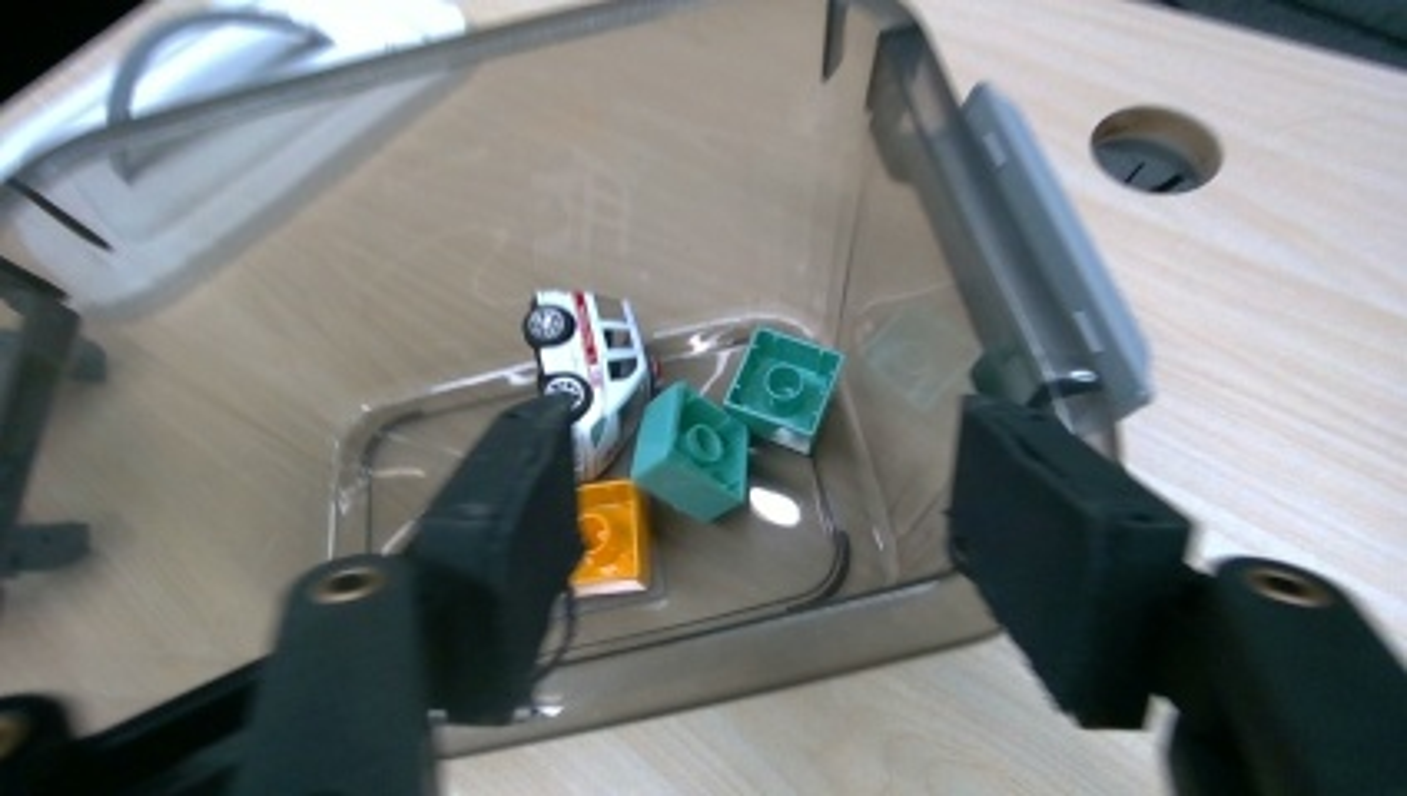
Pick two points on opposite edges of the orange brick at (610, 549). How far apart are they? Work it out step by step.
Real size: about 3.5 cm
Edges: (610, 482), (610, 592)
Apparent size = 592 - 482 = 110 px
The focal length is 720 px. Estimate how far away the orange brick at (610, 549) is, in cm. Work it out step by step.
Depth = focal length * real size / apparent size = 720 * 3.5 / 110 = 22.9 cm
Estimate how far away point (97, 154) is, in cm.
18.4
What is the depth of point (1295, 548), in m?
0.223
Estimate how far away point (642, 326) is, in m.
0.288
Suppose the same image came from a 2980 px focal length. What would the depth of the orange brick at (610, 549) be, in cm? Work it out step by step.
Depth = focal length * real size / apparent size = 2980 * 3.5 / 110 = 94.8 cm
